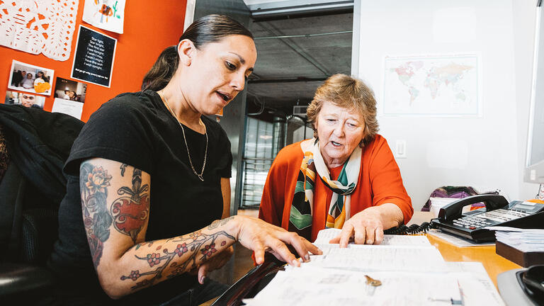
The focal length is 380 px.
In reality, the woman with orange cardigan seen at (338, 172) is 42.9 centimeters wide.
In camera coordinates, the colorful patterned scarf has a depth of 120.6 centimeters.
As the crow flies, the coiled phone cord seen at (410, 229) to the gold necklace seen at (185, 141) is 63.3 centimeters.
